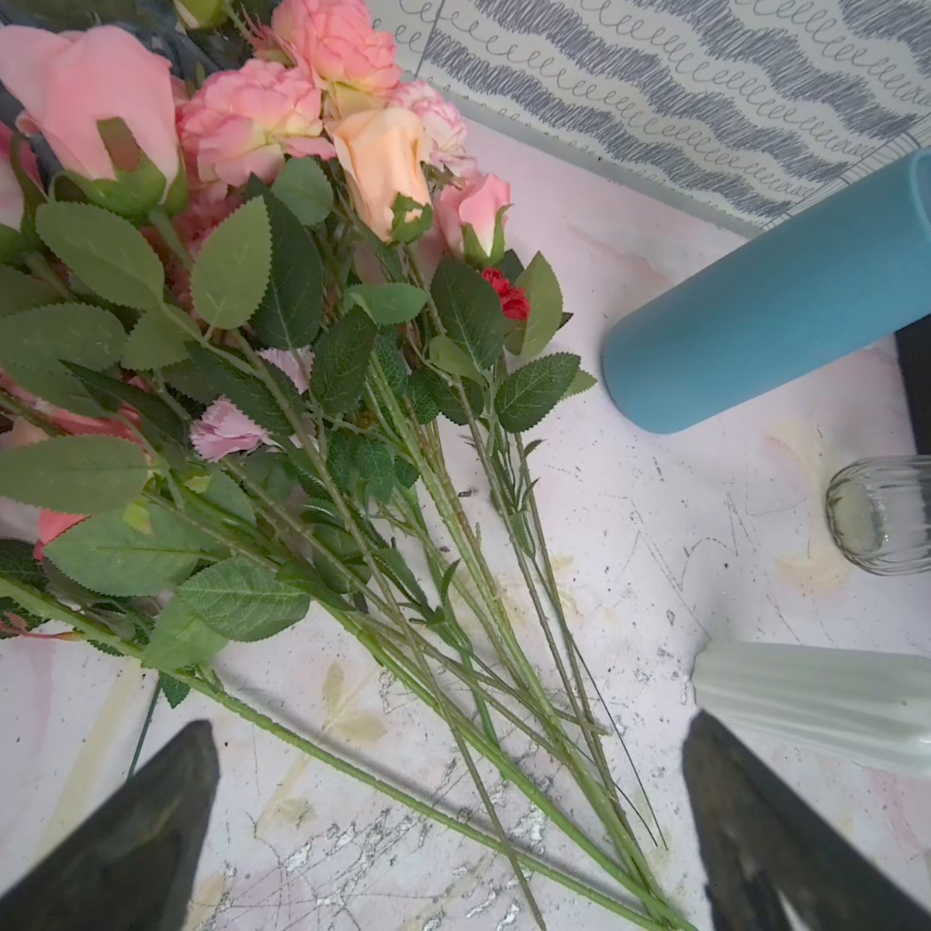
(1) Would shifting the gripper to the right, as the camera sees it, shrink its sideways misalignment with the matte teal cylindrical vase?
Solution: yes
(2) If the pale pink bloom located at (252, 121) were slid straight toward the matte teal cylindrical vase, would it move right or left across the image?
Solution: right
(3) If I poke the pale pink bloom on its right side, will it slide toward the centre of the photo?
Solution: no
